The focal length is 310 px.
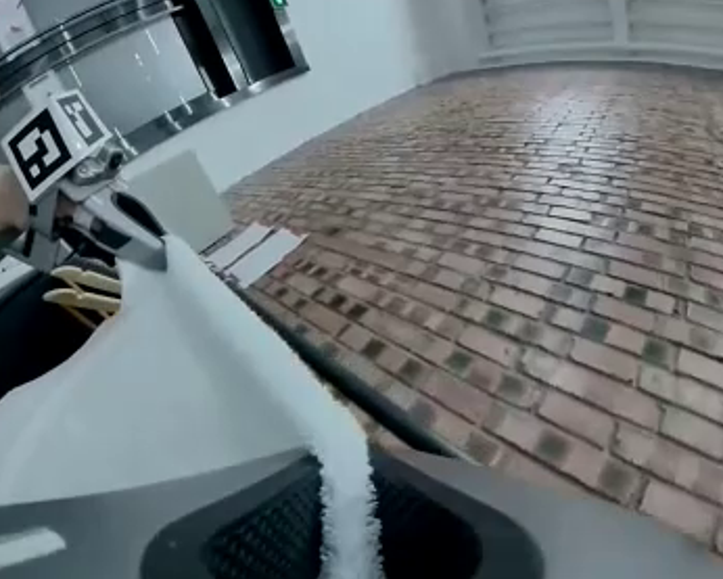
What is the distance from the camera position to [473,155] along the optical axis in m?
1.227

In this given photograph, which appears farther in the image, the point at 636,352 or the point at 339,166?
the point at 339,166

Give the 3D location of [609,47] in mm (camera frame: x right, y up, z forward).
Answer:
(2610, 2550, 2335)

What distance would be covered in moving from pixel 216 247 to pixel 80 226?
3.981 feet

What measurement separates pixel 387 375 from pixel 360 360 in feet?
0.236

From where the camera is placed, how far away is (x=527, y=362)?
19.45 inches

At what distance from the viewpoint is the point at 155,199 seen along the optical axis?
119.3 cm

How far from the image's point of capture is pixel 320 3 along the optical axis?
7.302ft

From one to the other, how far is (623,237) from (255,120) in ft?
8.318

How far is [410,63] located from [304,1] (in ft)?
4.760

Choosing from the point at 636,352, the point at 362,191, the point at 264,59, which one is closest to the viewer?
the point at 636,352

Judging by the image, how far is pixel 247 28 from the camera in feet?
6.660

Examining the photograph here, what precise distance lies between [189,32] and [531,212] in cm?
267.7

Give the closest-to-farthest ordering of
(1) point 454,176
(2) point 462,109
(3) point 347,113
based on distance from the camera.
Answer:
(1) point 454,176 < (2) point 462,109 < (3) point 347,113

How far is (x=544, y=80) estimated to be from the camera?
206.5 cm

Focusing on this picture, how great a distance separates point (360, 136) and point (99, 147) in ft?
6.973

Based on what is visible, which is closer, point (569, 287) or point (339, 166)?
point (569, 287)

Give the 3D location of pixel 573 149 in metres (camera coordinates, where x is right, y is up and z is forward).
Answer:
(0.809, 0.534, 1.021)

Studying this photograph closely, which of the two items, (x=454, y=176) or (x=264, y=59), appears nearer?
(x=454, y=176)

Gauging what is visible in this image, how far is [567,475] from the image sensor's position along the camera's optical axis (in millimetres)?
344

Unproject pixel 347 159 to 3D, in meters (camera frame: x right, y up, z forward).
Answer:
(-0.077, 0.747, 1.742)

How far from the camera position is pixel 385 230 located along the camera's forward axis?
97.4 cm

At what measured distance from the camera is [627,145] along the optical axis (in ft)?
3.071
